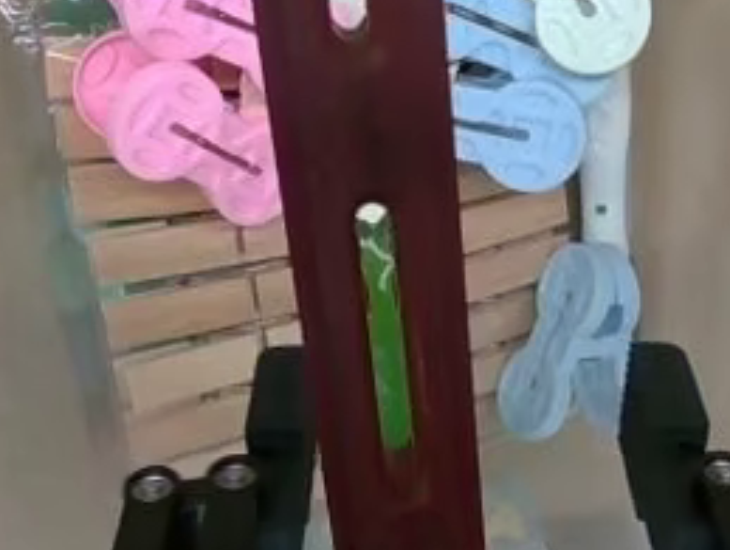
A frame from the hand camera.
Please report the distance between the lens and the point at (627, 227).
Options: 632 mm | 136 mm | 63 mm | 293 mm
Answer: 293 mm
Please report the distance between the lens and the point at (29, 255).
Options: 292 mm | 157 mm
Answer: 292 mm
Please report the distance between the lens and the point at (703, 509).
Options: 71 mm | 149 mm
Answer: 149 mm
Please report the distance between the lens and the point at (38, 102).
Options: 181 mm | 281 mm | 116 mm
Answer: 281 mm
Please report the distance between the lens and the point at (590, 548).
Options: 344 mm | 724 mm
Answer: 344 mm
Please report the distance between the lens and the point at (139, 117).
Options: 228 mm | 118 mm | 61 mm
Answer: 228 mm
